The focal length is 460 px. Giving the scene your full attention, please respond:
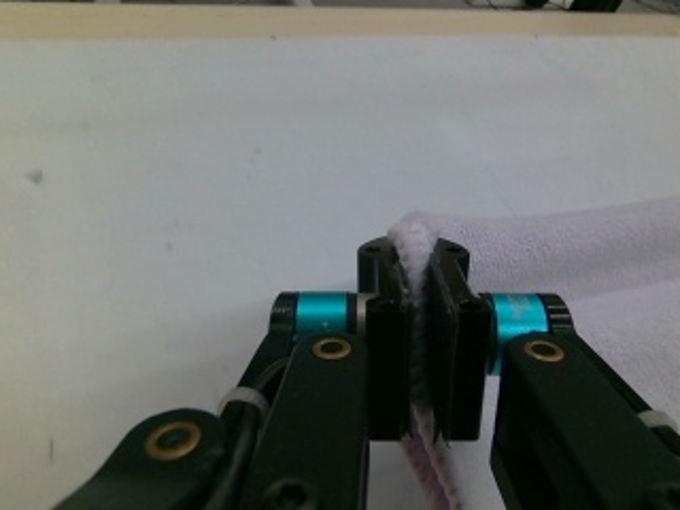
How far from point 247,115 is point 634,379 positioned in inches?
7.74

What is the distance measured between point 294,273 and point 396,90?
0.457ft

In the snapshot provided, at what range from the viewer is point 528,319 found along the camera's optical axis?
0.081 m

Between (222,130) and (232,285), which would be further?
(222,130)

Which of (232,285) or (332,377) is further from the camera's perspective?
(232,285)

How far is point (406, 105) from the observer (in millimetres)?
248

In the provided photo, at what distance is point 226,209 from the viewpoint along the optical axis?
181 mm

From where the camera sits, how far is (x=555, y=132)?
259mm

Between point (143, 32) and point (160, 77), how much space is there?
1.83 inches

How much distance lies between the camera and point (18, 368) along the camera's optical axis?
0.132 m

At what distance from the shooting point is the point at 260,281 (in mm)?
164

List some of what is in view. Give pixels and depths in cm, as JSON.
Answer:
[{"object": "cloth", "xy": [674, 268], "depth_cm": 20.3}]

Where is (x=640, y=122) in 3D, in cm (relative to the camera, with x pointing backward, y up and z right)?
(-28.8, 8.6, 19.6)

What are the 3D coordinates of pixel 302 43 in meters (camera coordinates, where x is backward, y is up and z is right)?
(-0.266, 0.122, -0.021)

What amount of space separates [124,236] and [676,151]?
31.0 cm

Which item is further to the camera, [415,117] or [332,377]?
[415,117]

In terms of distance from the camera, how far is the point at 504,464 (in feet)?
0.236

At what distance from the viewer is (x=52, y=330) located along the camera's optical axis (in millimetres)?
140
